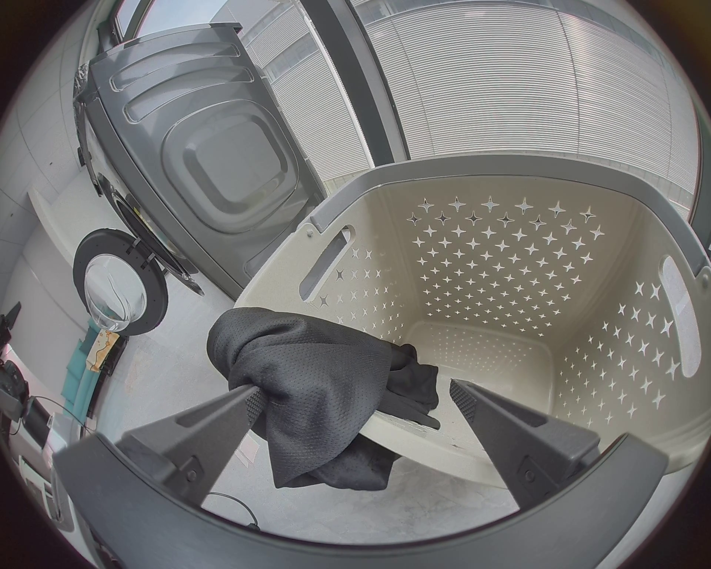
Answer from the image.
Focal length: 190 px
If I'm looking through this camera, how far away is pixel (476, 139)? Maybe 445mm.
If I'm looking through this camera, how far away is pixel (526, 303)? Maybe 254mm.
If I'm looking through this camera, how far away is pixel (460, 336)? Maybe 376mm.
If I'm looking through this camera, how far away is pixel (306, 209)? Maybe 482mm.
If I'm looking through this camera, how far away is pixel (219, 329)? Maybe 108mm.
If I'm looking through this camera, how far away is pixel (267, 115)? Maybe 335mm.
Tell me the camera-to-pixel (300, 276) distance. Roughly 191mm.
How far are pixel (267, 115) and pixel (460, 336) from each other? Best guess: 668mm.
